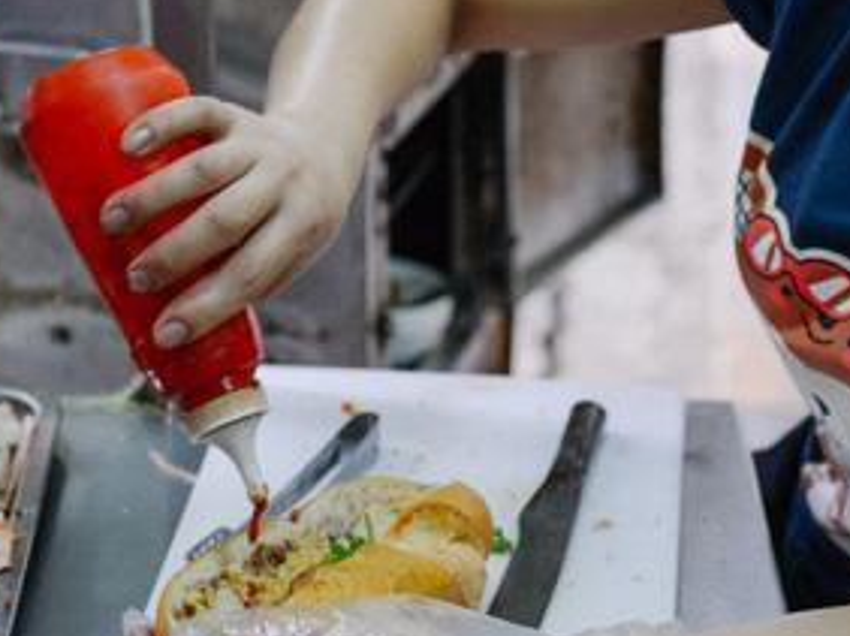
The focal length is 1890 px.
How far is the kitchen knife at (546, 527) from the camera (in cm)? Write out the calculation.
Edge pixels: (589, 399), (513, 623)
Physical span across the line of sight ≈ 20.1 cm
Apparent span = sqrt((589 - 513)^2 + (623 - 399)^2) = 237 px
Distance from the camera = focal length * physical span / apparent span = 1890 * 20.1 / 237 = 160.3 cm
